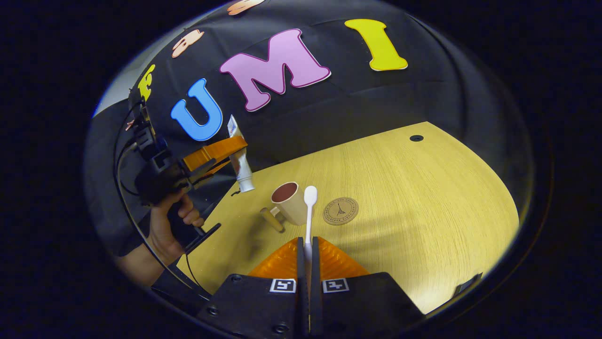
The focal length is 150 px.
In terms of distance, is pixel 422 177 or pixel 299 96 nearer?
pixel 422 177

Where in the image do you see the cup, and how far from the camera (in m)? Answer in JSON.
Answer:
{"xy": [289, 202], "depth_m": 0.327}

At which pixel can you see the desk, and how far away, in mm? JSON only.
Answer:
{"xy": [423, 202], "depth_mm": 231}

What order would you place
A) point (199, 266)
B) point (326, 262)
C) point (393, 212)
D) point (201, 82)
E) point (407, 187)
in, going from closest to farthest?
point (326, 262) < point (393, 212) < point (407, 187) < point (199, 266) < point (201, 82)

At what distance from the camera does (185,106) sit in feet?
1.617

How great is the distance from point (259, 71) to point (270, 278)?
0.612 meters

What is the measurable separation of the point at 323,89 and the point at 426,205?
0.504m

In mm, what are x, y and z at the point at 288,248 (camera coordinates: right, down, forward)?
(-11, 75, 117)

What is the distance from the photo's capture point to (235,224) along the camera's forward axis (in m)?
0.501

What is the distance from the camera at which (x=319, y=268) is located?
85 millimetres

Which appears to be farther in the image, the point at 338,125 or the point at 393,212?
the point at 338,125

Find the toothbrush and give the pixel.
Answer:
(308,212)

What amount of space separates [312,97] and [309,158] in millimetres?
303

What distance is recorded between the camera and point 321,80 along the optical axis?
1.402 feet

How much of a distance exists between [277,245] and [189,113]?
29.37 inches

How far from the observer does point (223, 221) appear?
565mm

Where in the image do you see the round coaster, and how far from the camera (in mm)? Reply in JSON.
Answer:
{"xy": [340, 210], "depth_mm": 343}

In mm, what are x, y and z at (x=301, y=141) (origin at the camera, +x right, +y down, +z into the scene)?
(1, -157, 632)

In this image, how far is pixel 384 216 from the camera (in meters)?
0.266

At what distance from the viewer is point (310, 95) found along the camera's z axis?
0.473m

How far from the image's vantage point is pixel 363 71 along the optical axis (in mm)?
378

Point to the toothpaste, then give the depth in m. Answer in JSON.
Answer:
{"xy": [239, 160], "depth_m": 0.249}
